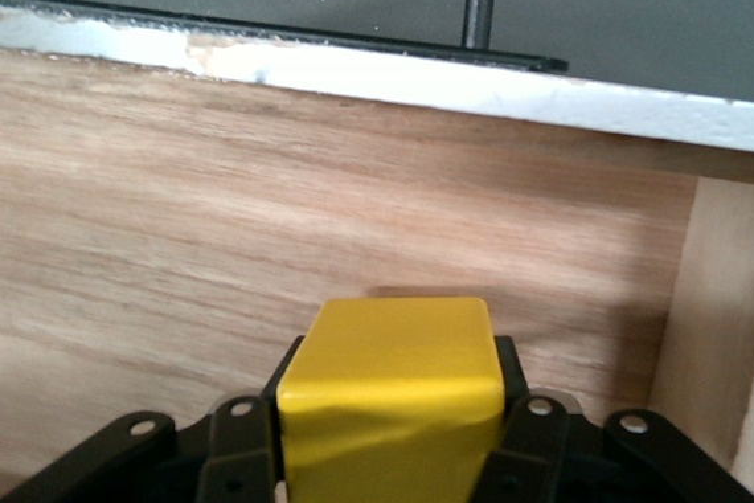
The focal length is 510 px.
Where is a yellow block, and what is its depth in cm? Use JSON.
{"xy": [389, 392], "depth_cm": 10.7}
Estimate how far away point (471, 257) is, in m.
0.167
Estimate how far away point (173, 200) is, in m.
0.169
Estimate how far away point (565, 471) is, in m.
0.100
